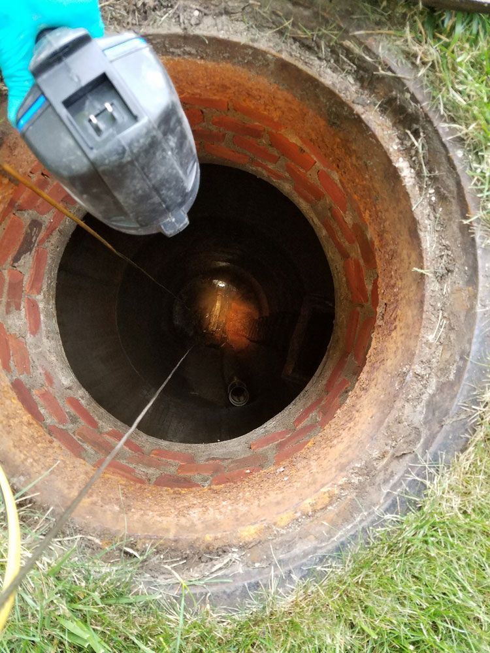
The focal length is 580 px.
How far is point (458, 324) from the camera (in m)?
0.760
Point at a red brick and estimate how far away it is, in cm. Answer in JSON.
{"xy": [238, 126], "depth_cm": 97.3}
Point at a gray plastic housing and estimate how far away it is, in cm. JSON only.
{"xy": [111, 129], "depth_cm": 57.6}
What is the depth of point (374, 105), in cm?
77.0
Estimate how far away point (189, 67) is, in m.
0.808
